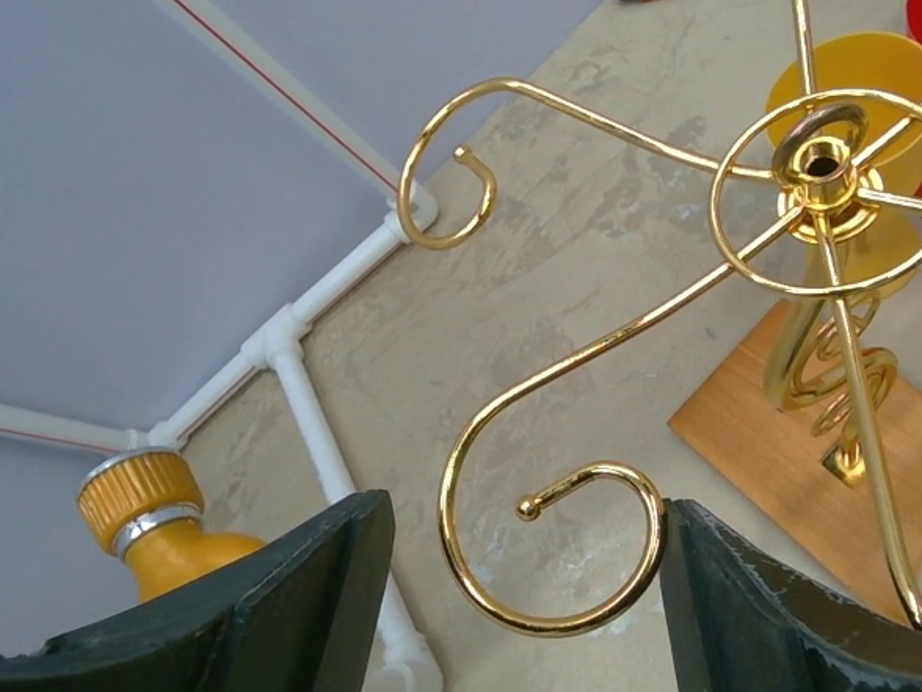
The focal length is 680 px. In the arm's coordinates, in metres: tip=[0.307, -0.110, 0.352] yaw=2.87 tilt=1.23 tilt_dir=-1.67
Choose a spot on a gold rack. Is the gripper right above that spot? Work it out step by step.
Gold rack: pixel (836, 196)
Going straight down, the gripper lands at: (762, 583)
Error right in the image ≈ 0.073 m
Error up in the image ≈ 0.062 m
Image right, in the arm's axes = (cos(yaw), sin(yaw)) = (cos(2.87), sin(2.87)) = (-0.963, 0.268)
Image up, in the arm's axes = (-sin(yaw), cos(yaw)) = (-0.268, -0.963)
Move = error right × image right + error up × image up = 0.073 × (-0.963, 0.268) + 0.062 × (-0.268, -0.963) = (-0.087, -0.040) m
Goal = tip + move = (0.307, -0.110) + (-0.087, -0.040) = (0.220, -0.150) m
Length of the move = √((-0.087)² + (-0.040)²) = 0.096 m
Lined up (within 0.02 m)? 0.096 ≥ 0.02, so no
